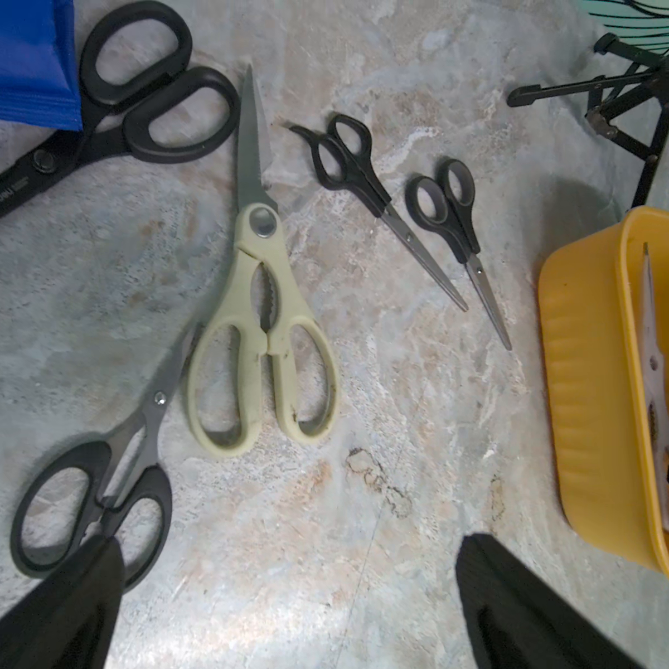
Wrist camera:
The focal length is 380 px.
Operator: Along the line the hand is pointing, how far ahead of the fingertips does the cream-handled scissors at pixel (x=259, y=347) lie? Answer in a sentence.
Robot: Measured along the approach axis, the fingertips are short of the cream-handled scissors at pixel (x=259, y=347) by 10.4 cm.
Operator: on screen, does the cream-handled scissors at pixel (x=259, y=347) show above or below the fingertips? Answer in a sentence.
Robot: In the picture, the cream-handled scissors at pixel (x=259, y=347) is above the fingertips.
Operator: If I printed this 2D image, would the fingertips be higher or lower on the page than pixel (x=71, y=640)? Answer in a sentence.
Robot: In the 2D image, the fingertips appear higher than pixel (x=71, y=640).
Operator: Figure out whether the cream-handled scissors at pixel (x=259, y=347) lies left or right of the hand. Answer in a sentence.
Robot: Relative to the gripper, the cream-handled scissors at pixel (x=259, y=347) is on the left.
